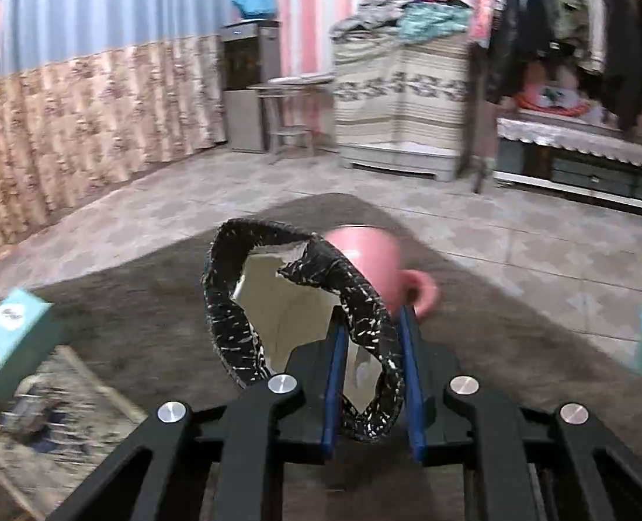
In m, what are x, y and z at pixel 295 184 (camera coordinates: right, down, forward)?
(-0.147, -0.428, 2.021)

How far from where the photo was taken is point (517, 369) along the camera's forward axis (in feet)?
0.767

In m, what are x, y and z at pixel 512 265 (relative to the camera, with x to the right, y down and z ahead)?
(0.691, 0.027, 1.186)

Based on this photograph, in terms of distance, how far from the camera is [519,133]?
161.4 centimetres

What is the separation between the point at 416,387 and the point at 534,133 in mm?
1976

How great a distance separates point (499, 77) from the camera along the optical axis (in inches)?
54.80

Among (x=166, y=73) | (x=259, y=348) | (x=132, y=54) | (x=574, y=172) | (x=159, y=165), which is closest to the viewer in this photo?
(x=259, y=348)

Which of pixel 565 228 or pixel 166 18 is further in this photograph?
pixel 166 18

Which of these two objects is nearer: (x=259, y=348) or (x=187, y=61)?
(x=259, y=348)

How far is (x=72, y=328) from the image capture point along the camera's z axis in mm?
292

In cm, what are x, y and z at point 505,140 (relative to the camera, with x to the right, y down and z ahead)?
(98.8, -64.4, 169.6)

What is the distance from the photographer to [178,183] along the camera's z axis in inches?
86.28

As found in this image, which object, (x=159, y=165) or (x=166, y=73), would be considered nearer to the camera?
(x=166, y=73)

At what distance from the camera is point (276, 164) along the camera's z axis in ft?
7.700

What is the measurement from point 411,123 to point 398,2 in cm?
73.7

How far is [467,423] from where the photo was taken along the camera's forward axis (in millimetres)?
66

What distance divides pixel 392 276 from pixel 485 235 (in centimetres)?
128.4

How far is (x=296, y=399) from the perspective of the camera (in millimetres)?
75

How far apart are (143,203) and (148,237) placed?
48.5 cm

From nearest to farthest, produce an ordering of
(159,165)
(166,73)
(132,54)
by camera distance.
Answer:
(132,54)
(166,73)
(159,165)

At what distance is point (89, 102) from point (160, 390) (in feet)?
7.701

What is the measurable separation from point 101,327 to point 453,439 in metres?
0.335

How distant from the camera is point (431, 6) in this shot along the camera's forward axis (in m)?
1.517
